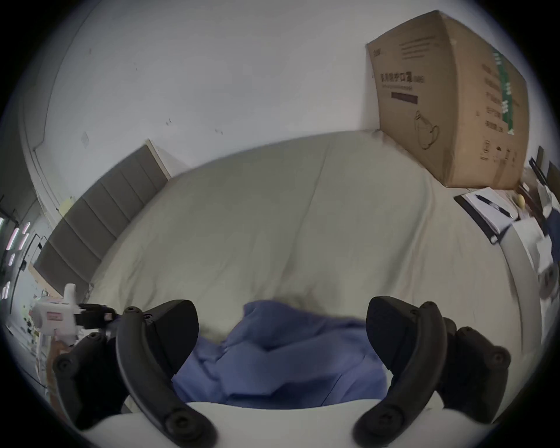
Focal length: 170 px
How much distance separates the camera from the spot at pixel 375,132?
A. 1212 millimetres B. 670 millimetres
B
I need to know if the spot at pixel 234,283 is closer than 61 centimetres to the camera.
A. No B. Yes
B
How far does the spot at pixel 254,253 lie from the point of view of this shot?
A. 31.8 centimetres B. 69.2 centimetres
A
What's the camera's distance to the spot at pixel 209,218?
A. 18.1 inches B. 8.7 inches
A
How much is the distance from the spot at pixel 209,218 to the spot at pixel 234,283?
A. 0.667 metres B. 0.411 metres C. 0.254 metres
C
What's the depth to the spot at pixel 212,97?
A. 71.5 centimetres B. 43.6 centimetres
A
